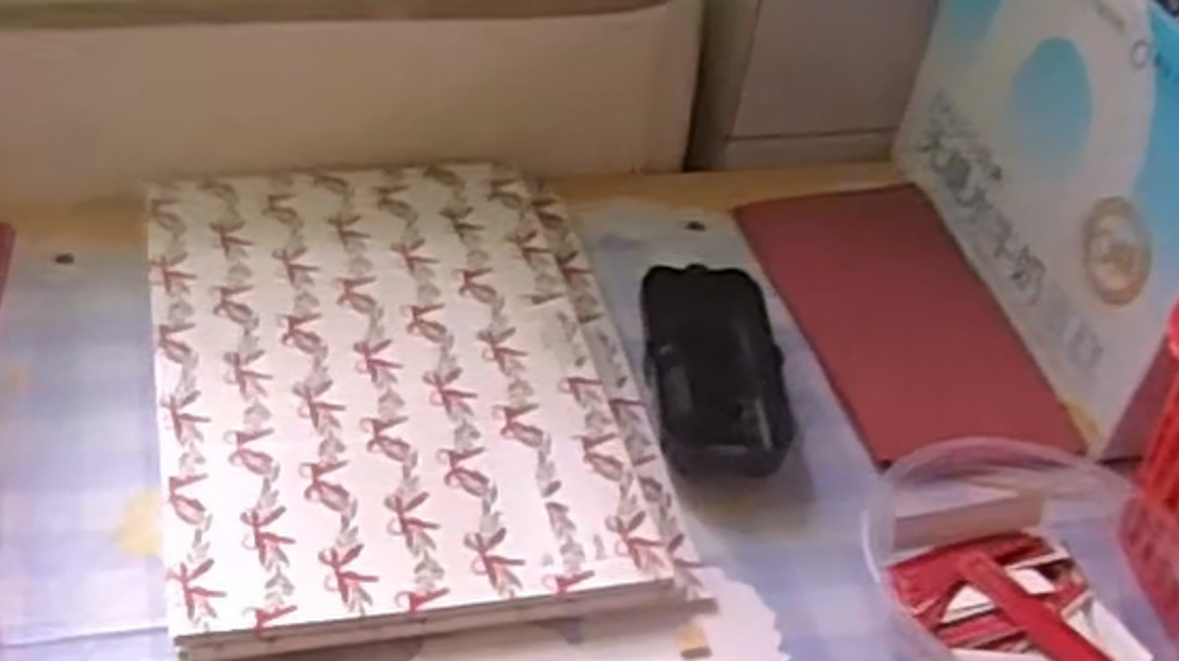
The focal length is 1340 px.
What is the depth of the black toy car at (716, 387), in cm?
54.8
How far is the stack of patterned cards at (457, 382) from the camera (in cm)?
54.8
